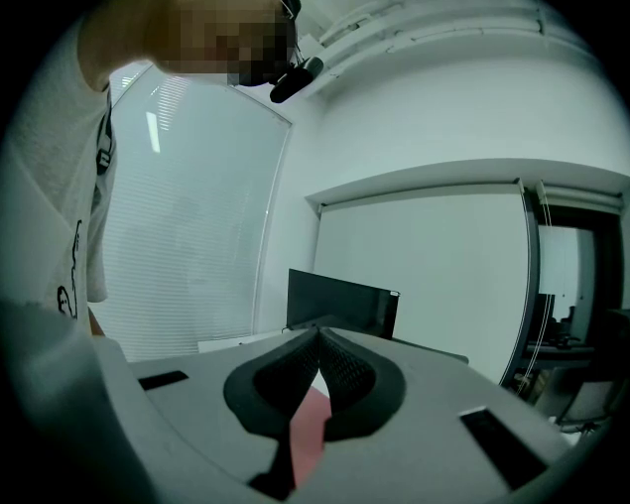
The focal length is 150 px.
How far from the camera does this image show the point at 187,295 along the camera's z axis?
68.4cm

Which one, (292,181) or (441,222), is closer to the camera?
(441,222)

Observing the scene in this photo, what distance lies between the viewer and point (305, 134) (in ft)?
3.869

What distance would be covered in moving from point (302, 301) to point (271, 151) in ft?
3.625

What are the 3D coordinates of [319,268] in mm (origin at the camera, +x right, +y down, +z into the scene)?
(40, 132, 1194)

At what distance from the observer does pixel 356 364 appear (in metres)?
0.065

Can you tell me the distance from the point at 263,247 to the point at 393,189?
0.932 m

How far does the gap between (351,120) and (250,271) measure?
4.702ft

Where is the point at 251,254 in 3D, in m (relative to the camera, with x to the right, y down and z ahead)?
(-0.428, 0.017, 0.964)

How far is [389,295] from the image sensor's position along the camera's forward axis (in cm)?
42.1

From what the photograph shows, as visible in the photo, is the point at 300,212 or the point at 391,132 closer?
the point at 391,132

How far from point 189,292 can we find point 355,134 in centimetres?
153.3

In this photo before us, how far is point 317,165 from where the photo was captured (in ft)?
3.866

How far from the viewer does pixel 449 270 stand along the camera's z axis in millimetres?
564

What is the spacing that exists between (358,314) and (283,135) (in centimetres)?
139.8

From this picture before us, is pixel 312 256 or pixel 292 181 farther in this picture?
pixel 312 256

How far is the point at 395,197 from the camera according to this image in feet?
2.654

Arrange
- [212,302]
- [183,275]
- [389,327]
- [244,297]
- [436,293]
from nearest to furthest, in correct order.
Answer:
[389,327] → [436,293] → [183,275] → [212,302] → [244,297]

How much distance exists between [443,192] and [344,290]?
2.405 ft

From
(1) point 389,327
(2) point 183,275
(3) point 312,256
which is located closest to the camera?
(1) point 389,327

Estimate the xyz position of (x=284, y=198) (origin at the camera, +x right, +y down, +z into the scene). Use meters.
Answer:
(-0.236, -0.407, 1.095)

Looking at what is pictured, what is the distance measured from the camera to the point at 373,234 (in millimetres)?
892

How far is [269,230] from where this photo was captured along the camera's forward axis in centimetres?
102.5
